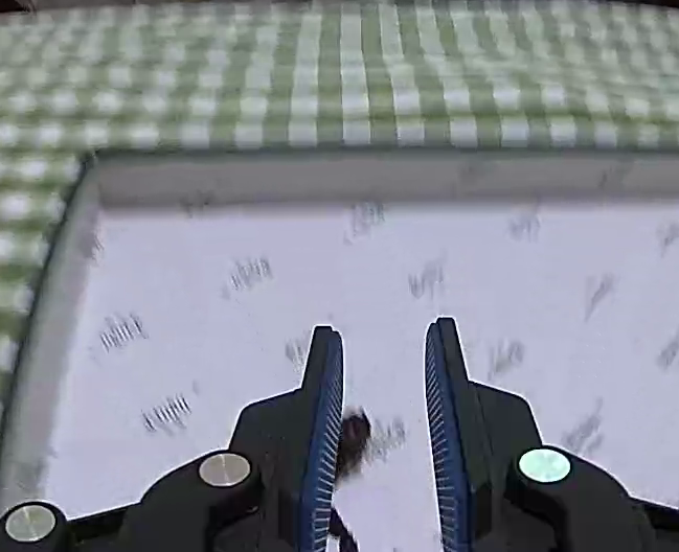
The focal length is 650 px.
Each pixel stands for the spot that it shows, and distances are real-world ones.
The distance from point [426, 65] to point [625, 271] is 19.8 cm.
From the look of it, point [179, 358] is 24.1 cm from the camera.
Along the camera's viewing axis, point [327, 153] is 27.9 cm out.
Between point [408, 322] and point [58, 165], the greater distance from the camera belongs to point [58, 165].
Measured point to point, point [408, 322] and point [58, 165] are 20.2 cm apart.
